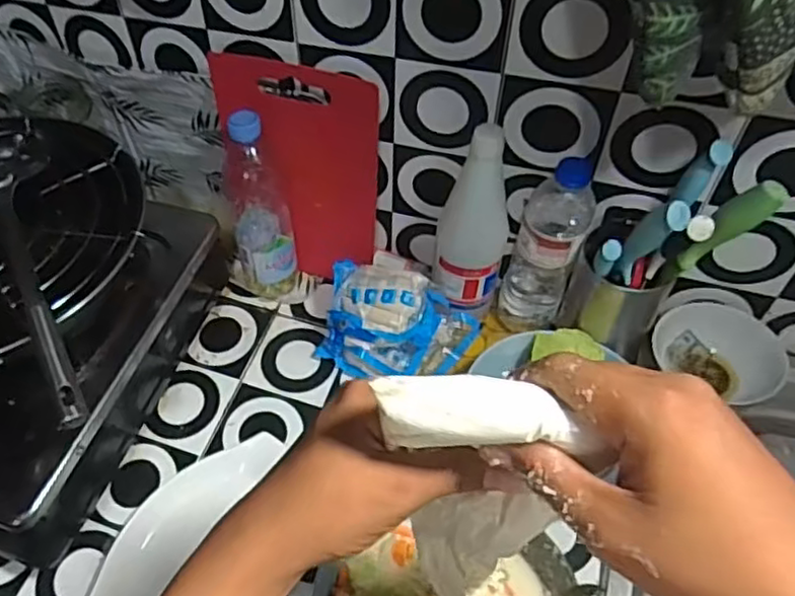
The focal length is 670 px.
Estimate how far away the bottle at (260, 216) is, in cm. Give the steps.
Opposite edges: (246, 110), (270, 298)
Physical span ≈ 21.6 cm
Span in the image = sqrt((270 - 246)^2 + (298 - 110)^2) = 190 px
Distance = focal length * physical span / span in the image = 670 * 21.6 / 190 = 76.2 cm
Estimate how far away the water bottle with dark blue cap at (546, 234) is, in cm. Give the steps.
Opposite edges: (579, 157), (513, 332)
Physical span ≈ 19.6 cm
Span in the image = sqrt((579 - 513)^2 + (332 - 157)^2) = 187 px
Distance = focal length * physical span / span in the image = 670 * 19.6 / 187 = 70.2 cm
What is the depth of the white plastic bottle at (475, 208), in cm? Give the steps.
Opposite edges: (498, 126), (454, 306)
Physical span ≈ 19.1 cm
Span in the image = sqrt((498 - 454)^2 + (306 - 126)^2) = 185 px
Distance = focal length * physical span / span in the image = 670 * 19.1 / 185 = 69.2 cm
